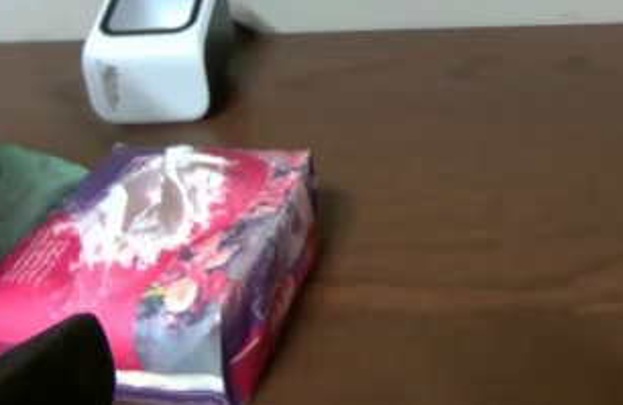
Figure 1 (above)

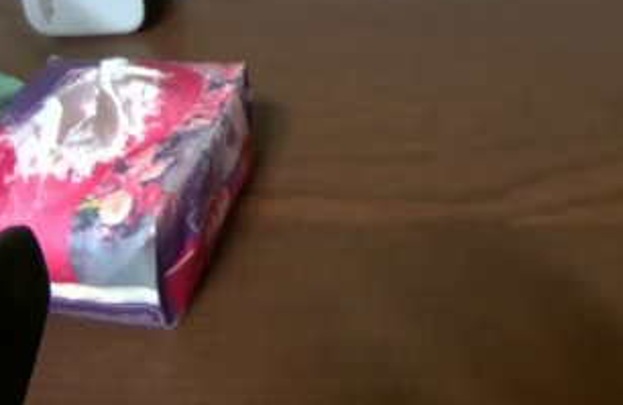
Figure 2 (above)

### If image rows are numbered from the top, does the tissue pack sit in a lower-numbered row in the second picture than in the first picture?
yes

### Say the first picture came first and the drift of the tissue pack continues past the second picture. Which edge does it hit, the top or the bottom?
the top

